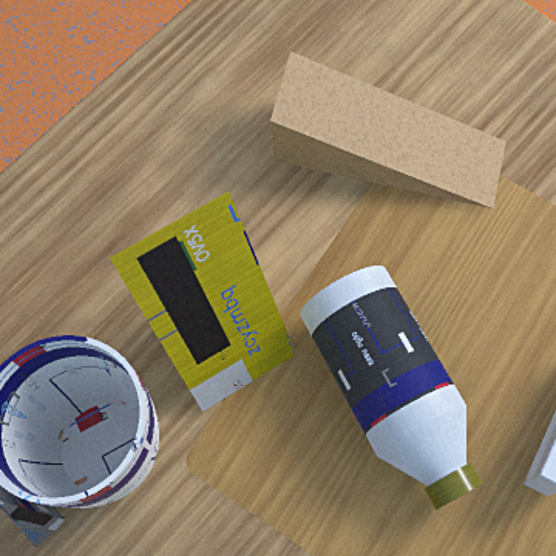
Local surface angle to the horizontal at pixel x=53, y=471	78 degrees
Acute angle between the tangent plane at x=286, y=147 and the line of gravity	0 degrees
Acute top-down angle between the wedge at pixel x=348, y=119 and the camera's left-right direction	14 degrees
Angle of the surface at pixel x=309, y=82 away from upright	70 degrees
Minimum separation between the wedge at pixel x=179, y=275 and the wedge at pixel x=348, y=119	8.5 cm
